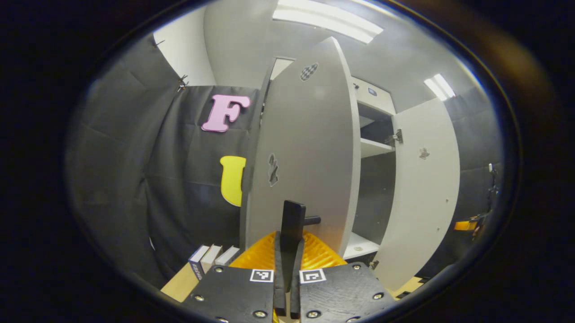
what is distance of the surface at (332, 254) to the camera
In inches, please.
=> About 3.0 inches.
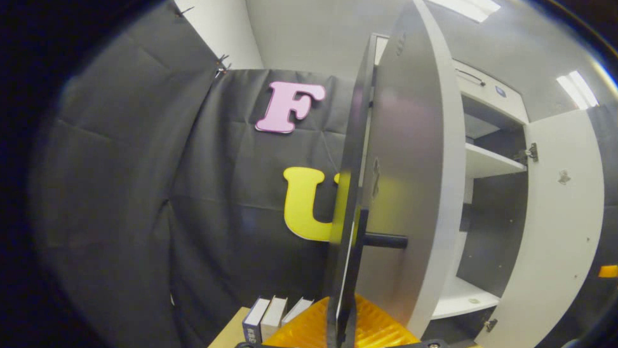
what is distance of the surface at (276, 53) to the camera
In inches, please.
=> About 38.1 inches.
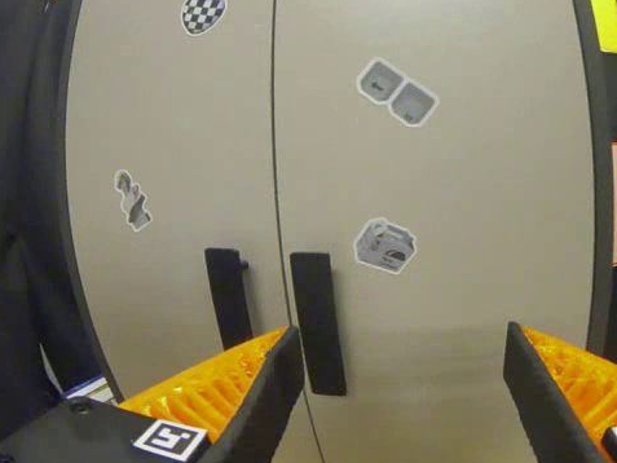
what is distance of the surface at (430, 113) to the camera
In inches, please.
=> About 11.4 inches.
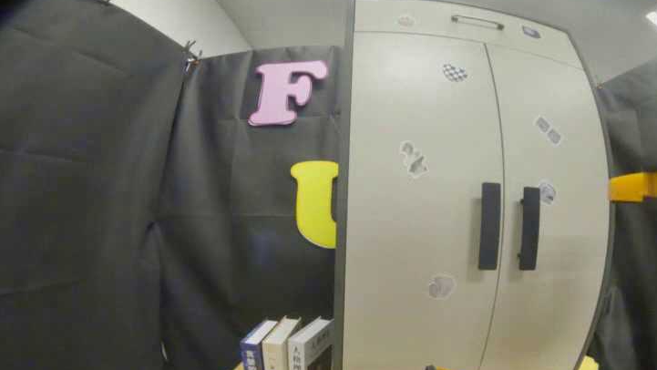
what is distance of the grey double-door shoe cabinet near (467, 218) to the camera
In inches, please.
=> About 16.9 inches.
